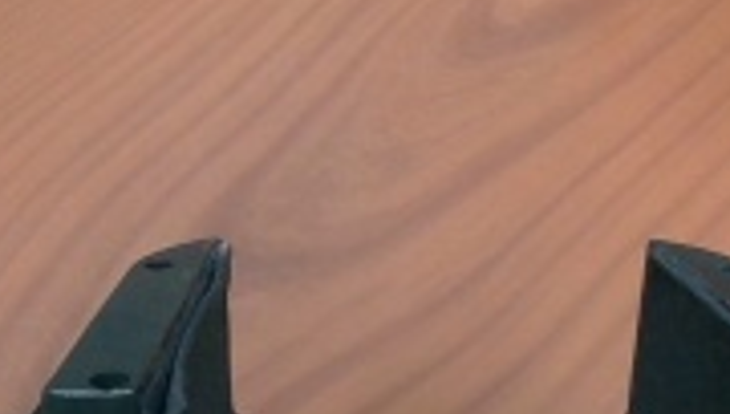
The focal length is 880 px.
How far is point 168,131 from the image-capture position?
17.7 centimetres

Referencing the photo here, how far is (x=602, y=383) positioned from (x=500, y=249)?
3.1cm

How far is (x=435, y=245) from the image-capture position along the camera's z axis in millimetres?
169

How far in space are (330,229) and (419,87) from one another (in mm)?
36

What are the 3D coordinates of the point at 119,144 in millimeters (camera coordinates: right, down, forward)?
(-49, -12, 176)

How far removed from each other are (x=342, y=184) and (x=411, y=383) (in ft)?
0.14

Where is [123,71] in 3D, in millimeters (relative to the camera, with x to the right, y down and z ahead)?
(-50, -28, 183)

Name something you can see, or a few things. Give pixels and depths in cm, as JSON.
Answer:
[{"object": "tray floor", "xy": [464, 66], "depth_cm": 18.5}]

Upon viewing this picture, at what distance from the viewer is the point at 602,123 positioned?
0.18m

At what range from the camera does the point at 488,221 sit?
0.562 feet

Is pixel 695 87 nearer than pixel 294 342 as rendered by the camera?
No

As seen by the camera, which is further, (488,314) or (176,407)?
(488,314)

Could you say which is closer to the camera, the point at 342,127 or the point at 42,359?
the point at 42,359

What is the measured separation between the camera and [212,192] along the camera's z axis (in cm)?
17.2

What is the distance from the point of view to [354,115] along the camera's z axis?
18.0 cm

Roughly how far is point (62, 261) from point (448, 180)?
7.6cm

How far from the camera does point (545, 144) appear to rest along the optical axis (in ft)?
0.58

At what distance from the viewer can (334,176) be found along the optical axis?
17.4cm
